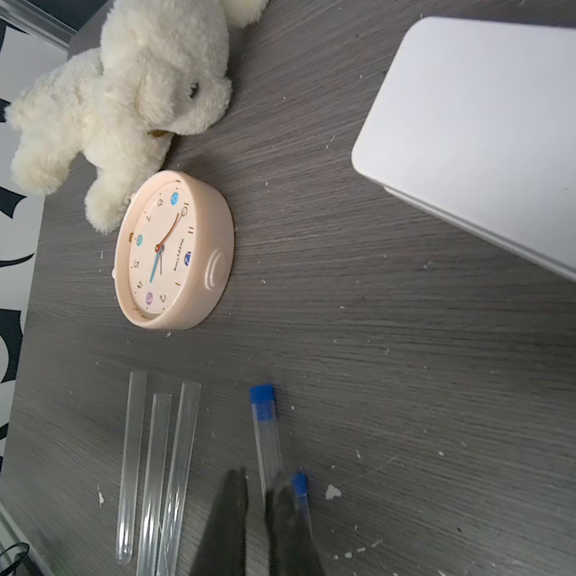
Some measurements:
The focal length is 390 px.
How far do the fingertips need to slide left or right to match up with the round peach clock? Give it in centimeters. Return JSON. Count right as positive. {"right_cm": -7.8}
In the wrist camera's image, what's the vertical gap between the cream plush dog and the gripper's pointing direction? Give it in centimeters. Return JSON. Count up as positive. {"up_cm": 6.8}
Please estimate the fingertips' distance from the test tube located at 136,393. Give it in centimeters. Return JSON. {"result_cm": 30.8}
